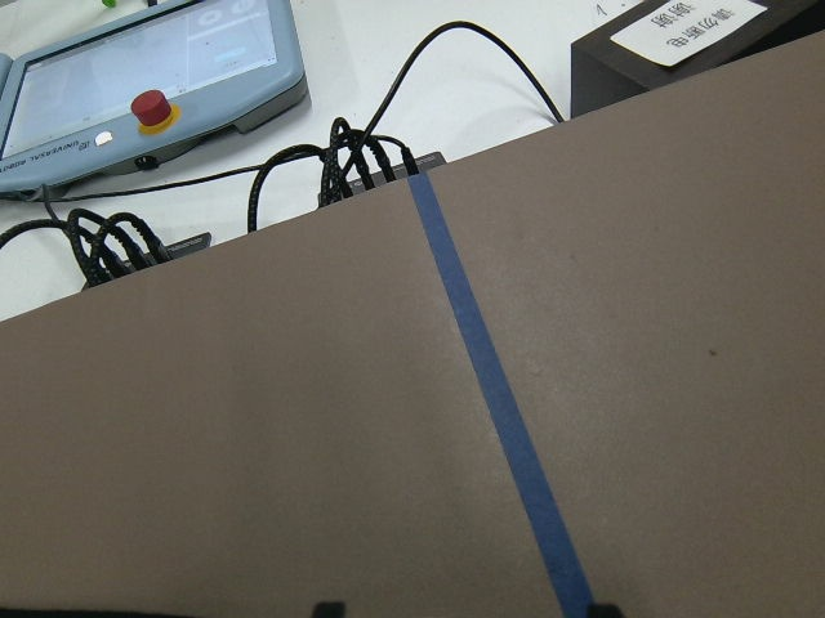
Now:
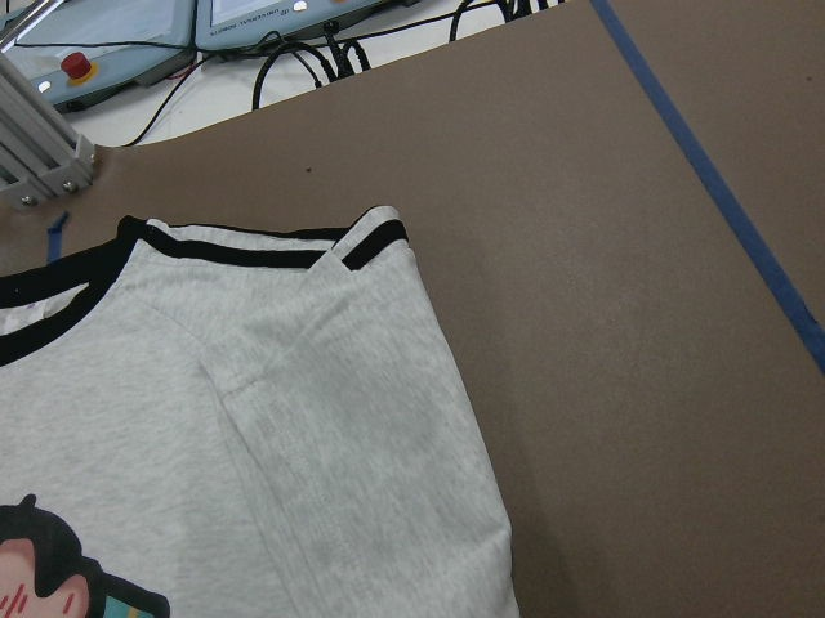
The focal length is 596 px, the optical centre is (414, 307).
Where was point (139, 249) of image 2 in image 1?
out of view
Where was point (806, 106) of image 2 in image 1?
[708, 403]
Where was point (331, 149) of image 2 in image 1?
[20, 428]
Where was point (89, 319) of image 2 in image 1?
out of view
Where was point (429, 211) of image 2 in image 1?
[125, 575]
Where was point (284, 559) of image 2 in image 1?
out of view
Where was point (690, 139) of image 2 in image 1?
[531, 458]
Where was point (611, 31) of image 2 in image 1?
[435, 240]
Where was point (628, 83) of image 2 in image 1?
[449, 336]
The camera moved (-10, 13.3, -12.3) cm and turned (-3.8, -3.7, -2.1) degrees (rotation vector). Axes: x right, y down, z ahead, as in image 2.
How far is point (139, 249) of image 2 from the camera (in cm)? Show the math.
Same point in image 1: out of view, so can't triangulate
Depth ≈ 37.2 cm
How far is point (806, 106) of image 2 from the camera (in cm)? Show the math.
Same point in image 1: (708, 403)
Lens distortion: small
Without the rotation = (708, 403) rotated by (3.8, 3.7, 2.1) degrees = (751, 377)
Parallax in y = 377 − 106 = 271 px
Pixels from centre = 377 − 307 = 70 px
Depth = (focal length × move down − pixels from centre × move ahead) ÷ parallax = (596 × 13.3 − 70 × (-12.3)) ÷ 271 = (7926.8 − (-861)) ÷ 271 = 8787.8 ÷ 271 = 32.4 cm
